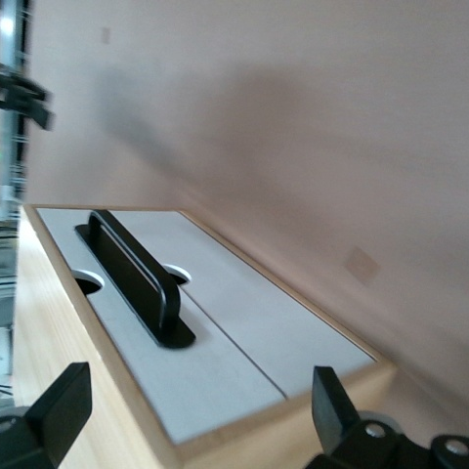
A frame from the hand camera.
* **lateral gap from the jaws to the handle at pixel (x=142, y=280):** Left: 58 millimetres
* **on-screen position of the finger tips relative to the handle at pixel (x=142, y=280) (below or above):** Below
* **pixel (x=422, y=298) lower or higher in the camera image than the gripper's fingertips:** Higher
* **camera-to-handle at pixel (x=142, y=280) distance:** 300 millimetres
